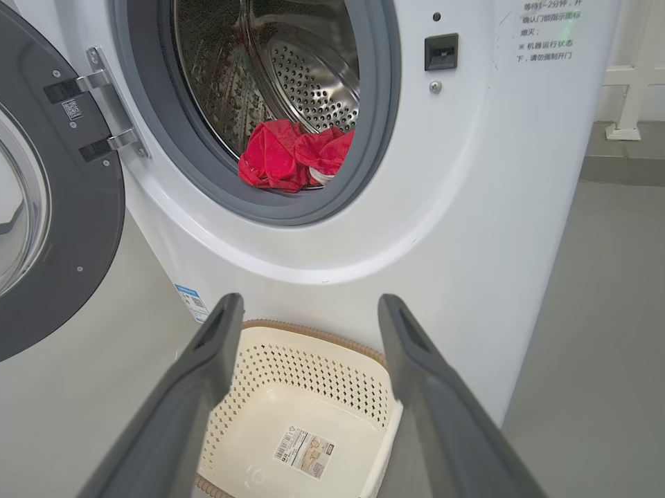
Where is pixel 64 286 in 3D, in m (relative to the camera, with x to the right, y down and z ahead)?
(-0.357, 0.050, 0.414)

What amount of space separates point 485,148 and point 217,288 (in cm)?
45.6

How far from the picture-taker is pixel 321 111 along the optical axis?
0.61m

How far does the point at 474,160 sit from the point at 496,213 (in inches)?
1.86

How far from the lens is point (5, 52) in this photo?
12.24 inches

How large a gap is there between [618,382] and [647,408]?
0.04 meters

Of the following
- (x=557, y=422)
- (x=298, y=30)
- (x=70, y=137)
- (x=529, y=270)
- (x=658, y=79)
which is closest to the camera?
(x=529, y=270)

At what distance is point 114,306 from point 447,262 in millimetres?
814

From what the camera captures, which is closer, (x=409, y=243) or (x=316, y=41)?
(x=409, y=243)

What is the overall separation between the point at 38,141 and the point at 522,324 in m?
0.55

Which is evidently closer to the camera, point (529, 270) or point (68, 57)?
point (529, 270)

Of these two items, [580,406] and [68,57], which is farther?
[580,406]

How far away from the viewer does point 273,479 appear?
43.7 cm

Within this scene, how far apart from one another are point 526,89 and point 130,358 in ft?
2.50

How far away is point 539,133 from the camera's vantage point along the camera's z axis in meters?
0.23

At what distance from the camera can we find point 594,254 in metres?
0.68

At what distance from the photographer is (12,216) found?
36.0 cm

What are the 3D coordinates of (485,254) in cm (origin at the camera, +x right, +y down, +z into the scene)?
(13.0, 0.5, 30.4)

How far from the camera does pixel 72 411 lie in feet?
1.86

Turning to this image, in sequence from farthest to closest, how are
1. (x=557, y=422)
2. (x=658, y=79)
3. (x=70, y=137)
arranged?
1. (x=658, y=79)
2. (x=557, y=422)
3. (x=70, y=137)

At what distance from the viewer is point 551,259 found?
0.28 m

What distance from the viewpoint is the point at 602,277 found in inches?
25.07

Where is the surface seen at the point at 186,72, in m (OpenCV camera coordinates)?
(-0.194, -0.236, 0.433)
